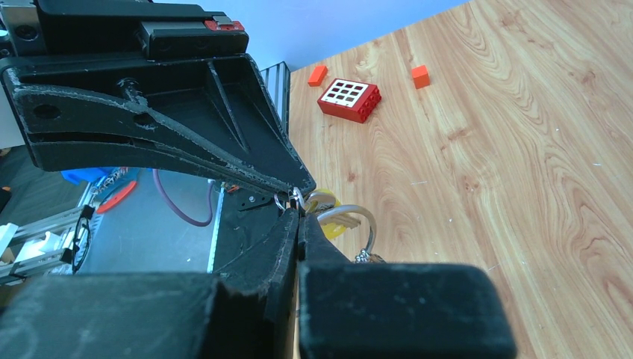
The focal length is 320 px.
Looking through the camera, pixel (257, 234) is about 51.7cm away.
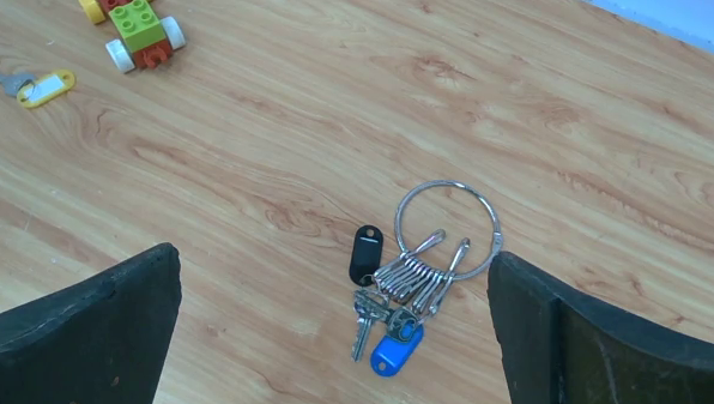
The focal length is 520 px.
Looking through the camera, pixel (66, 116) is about 42.7cm away.
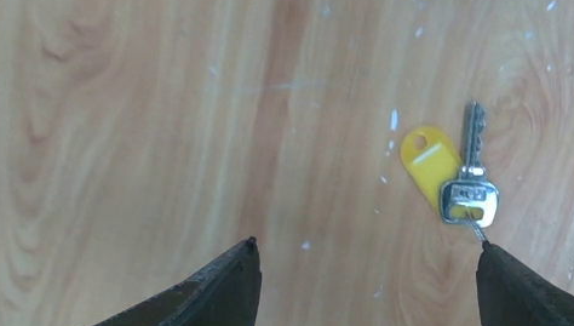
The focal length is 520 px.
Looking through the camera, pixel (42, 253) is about 27.8cm away.
